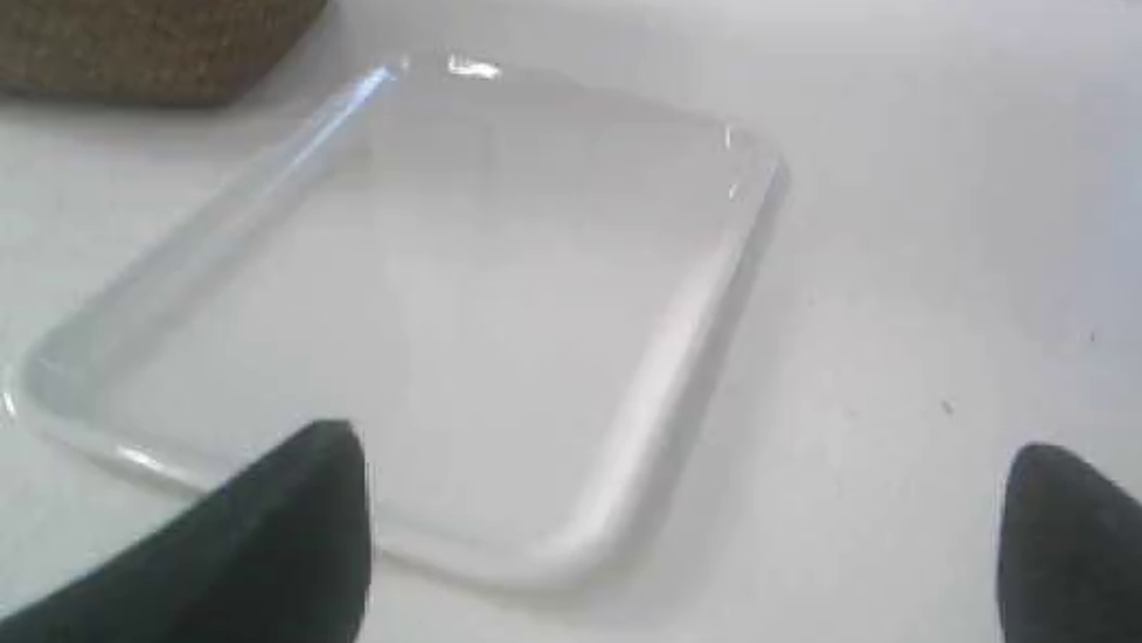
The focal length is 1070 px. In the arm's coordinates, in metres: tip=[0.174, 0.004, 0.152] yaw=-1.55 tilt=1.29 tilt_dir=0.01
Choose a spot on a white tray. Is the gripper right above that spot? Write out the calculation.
White tray: pixel (437, 274)
Going straight down, the gripper lands: below the image
Offset right in the image ≈ -0.083 m
Offset up in the image ≈ 0.230 m
Image right, in the arm's axes = (cos(yaw), sin(yaw)) = (cos(-1.55), sin(-1.55)) = (0.021, -1.000)
Image up, in the arm's axes = (-sin(yaw), cos(yaw)) = (1.000, 0.021)
Move = offset right × image right + offset up × image up = -0.083 × (0.021, -1.000) + 0.230 × (1.000, 0.021) = (0.228, 0.088) m
Goal = tip + move = (0.174, 0.004) + (0.228, 0.088) = (0.402, 0.092) m
Length of the move = √(0.228² + 0.088²) = 0.244 m
Lined up (within 0.02 m)? 0.244 ≥ 0.02, so no
